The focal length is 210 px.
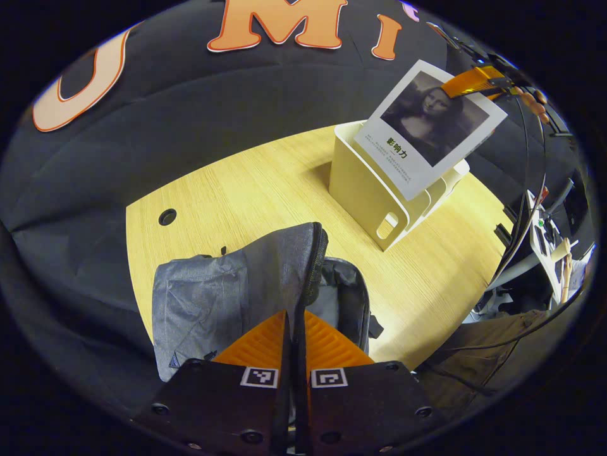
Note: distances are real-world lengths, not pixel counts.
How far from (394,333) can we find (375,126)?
447 mm

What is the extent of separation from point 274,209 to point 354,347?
0.413 meters

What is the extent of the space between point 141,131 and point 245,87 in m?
0.285

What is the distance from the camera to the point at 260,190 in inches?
19.81

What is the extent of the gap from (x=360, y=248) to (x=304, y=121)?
0.515 m

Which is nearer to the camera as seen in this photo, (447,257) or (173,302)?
(173,302)

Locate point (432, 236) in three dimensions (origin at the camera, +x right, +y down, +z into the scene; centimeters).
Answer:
(33.5, 2.3, 44.7)

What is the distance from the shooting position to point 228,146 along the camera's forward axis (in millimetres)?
537

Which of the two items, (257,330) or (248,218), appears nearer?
(257,330)

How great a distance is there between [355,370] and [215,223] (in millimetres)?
449

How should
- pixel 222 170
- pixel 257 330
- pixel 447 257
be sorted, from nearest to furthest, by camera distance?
1. pixel 257 330
2. pixel 447 257
3. pixel 222 170

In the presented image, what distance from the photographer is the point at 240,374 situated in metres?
0.058

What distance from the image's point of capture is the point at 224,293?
324 mm

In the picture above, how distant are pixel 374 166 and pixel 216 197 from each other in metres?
0.391

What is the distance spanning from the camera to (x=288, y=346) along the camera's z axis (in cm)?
9.0

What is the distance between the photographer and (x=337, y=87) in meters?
0.513

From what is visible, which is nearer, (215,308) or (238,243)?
(215,308)

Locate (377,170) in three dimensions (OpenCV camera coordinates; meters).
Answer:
(0.159, -0.139, 0.397)

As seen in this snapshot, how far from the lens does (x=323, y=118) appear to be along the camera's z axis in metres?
0.634

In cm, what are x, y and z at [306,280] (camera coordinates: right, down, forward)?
(0.3, 4.2, 13.8)

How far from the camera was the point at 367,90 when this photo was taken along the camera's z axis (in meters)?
0.526

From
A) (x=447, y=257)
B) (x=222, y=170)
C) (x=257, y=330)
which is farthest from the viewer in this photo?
(x=222, y=170)

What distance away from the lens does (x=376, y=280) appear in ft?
1.254
